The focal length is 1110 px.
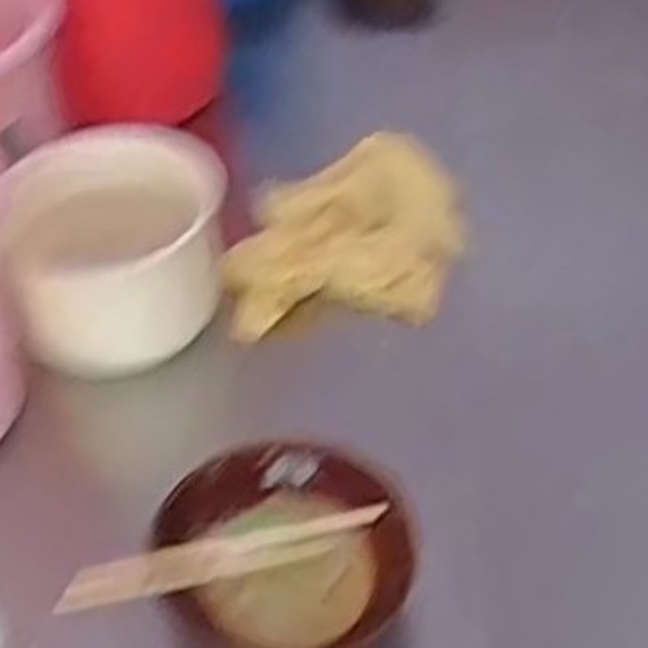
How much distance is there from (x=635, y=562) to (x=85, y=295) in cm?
167.1

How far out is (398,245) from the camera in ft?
3.63

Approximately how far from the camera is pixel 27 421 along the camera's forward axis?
0.95 metres

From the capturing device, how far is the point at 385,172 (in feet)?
3.68

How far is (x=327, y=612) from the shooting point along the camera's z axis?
800 millimetres

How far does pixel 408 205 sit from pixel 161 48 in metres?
0.34

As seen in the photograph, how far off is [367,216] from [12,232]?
38.4 cm

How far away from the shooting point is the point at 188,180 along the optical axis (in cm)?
103.3

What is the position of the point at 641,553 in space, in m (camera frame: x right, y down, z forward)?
(0.655, 0.475, 2.300)

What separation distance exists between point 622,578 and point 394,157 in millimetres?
1429

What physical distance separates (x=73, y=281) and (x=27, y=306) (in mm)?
44

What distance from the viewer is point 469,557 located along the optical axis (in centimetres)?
233.1

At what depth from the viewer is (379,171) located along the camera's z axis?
3.673ft

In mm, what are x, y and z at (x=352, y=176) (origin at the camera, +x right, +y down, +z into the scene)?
(28, -146, 1114)

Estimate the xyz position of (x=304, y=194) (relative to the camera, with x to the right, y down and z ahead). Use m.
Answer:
(-0.020, -0.131, 1.131)

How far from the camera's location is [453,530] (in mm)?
2450

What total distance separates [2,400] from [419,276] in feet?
1.36

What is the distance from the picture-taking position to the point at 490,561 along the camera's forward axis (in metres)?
2.36
